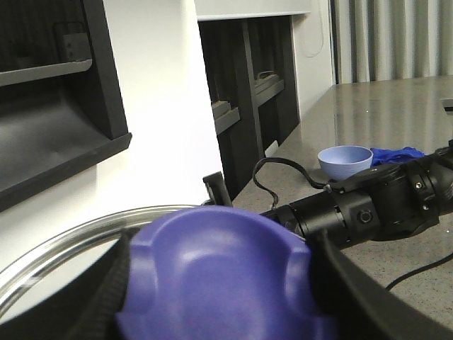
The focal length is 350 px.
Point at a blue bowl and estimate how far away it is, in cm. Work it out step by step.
Location: (345, 159)
Edges: (321, 167), (372, 156)
Size in the image = sqrt((372 - 321)^2 + (167 - 156)^2) = 52 px
Real size: about 13.9 cm
Distance = focal length * real size / size in the image = 350 * 13.9 / 52 = 93.6 cm
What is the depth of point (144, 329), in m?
0.10
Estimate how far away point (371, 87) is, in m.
2.30
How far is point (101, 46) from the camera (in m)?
0.44
